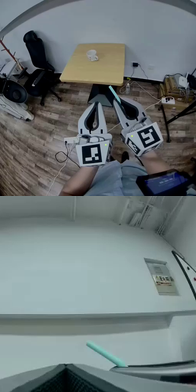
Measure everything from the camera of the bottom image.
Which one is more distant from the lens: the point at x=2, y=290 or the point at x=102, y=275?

Looks like the point at x=102, y=275.

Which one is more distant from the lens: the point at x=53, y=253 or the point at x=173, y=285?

Looks like the point at x=173, y=285.

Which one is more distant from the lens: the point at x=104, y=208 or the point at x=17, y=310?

Looks like the point at x=104, y=208.

